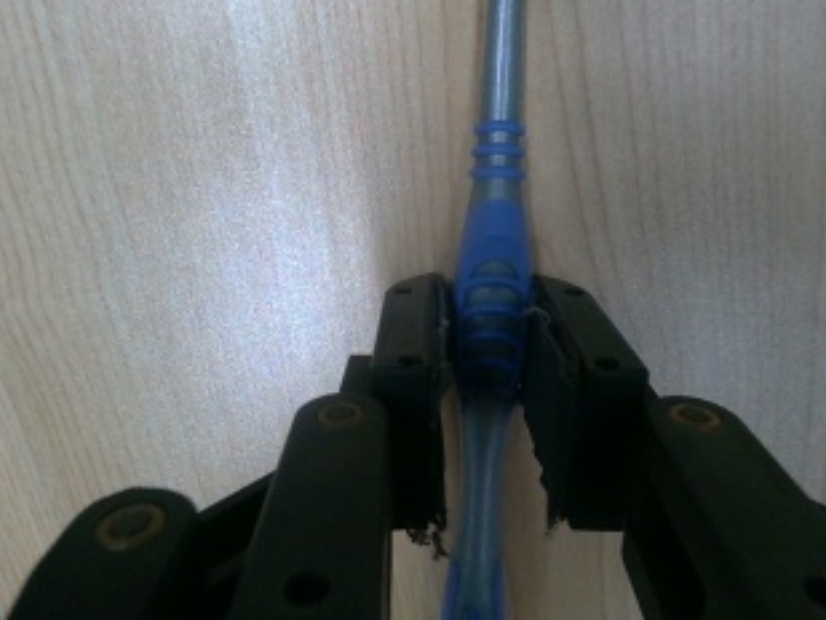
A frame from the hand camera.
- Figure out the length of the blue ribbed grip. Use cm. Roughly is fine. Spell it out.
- Four centimetres.
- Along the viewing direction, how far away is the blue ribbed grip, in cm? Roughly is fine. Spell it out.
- Nine centimetres.
